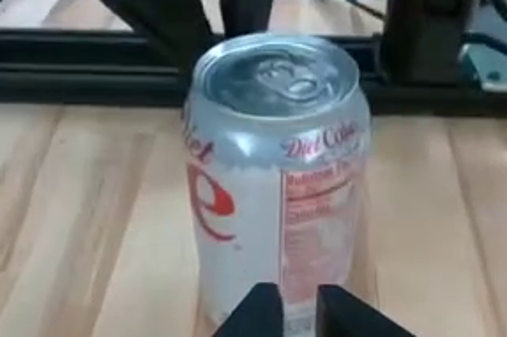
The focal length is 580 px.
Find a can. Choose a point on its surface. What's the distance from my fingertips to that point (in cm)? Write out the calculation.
Where the fingertips would meet: pixel (312, 313), depth ≈ 10.9 cm
Can: pixel (278, 108), depth ≈ 17.7 cm
Forward = object depth − fingertip depth = 17.7 − 10.9 = 6.8 cm
Right of the fingertips ≈ -0.4 cm
Down from the fingertips ≈ -5.1 cm
Total distance = √(forward² + right² + down²) = √(6.8² + (-0.4)² + (-5.1)²) = 8.5 cm
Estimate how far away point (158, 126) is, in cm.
37.9
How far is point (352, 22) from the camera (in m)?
0.48
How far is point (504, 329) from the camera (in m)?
0.26
